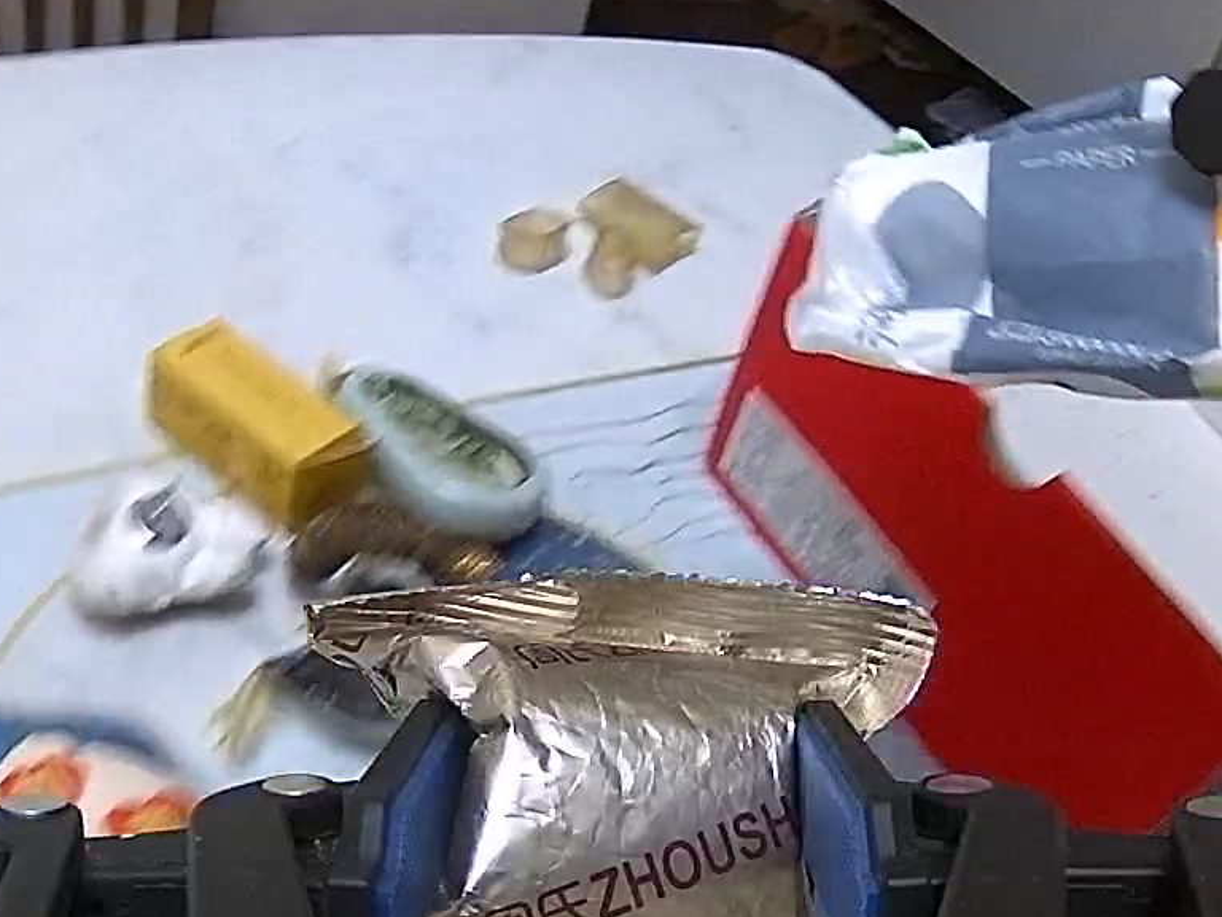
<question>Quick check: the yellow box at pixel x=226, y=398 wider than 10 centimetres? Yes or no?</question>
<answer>No</answer>
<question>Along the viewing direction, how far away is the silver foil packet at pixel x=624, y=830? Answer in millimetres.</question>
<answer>Approx. 130 millimetres</answer>
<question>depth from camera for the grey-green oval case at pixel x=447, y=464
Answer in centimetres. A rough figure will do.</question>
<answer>Approx. 38 centimetres</answer>
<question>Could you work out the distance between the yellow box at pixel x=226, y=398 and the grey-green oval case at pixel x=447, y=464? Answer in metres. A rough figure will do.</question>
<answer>Approx. 0.07 metres</answer>
